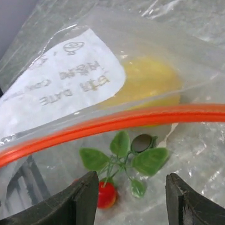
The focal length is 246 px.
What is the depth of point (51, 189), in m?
0.300
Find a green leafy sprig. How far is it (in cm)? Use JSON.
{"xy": [124, 159], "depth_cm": 23.9}
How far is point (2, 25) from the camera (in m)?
0.547
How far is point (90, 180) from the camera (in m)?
0.130
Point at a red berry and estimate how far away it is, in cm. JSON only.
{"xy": [105, 194], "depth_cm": 22.5}
